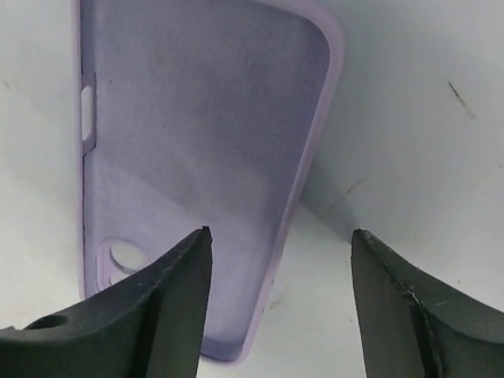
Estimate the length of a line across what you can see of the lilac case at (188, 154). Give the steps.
Real size ≈ 7.9 cm
Opposite edges: (79, 120), (300, 189)
Size in the image = √((300 − 79)² + (189 − 120)²) = 232 px
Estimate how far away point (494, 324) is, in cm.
7.4
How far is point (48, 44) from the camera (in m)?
0.140
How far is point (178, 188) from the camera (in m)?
0.157
